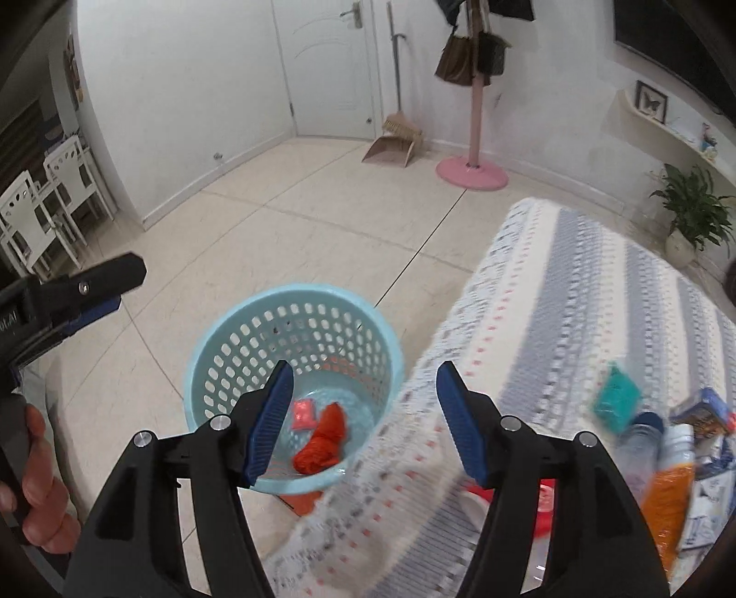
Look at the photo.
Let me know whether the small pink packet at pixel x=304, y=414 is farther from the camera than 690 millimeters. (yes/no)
No
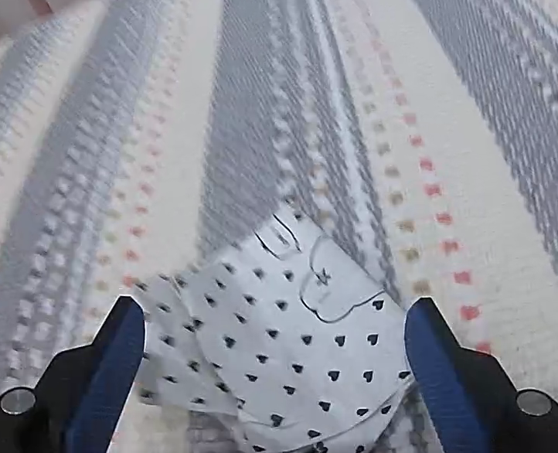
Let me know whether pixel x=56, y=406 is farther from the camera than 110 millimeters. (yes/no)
No
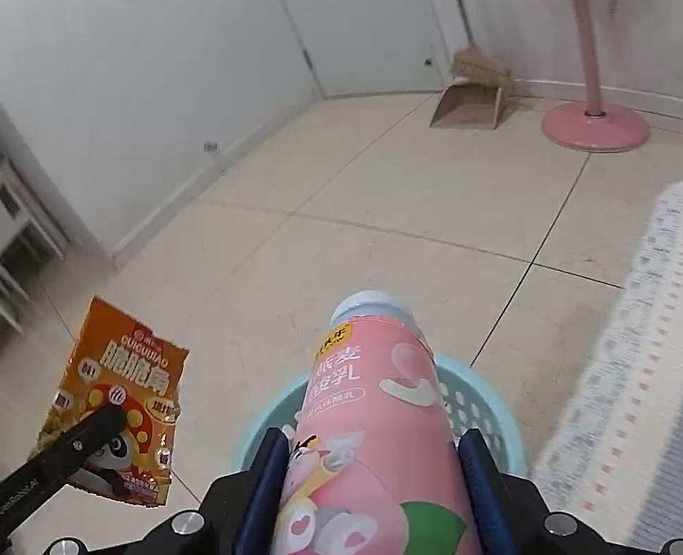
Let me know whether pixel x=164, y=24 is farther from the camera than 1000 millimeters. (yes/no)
Yes
